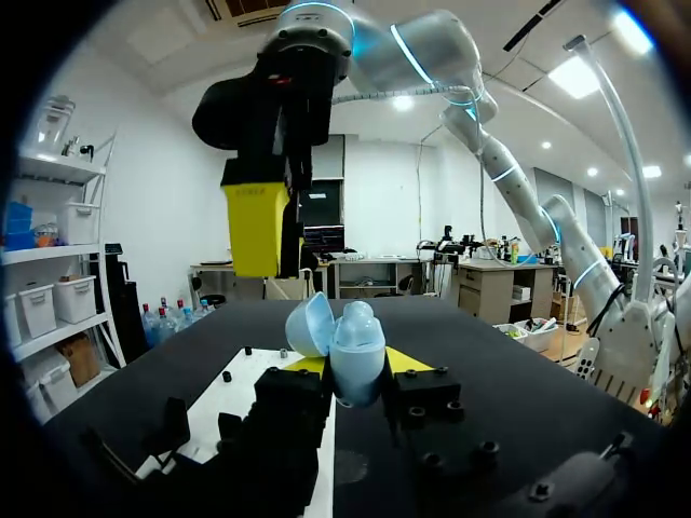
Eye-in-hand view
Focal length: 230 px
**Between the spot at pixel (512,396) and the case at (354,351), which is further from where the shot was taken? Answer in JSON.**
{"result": "spot at pixel (512,396)"}

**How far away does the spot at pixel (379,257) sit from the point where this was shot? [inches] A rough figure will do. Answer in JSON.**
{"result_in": 103}

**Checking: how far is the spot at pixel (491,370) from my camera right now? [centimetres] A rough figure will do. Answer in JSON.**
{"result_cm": 25}

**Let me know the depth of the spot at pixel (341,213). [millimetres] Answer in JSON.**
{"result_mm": 2951}

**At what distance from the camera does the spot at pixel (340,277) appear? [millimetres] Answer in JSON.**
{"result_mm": 2667}

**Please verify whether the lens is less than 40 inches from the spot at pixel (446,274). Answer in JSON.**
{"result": false}

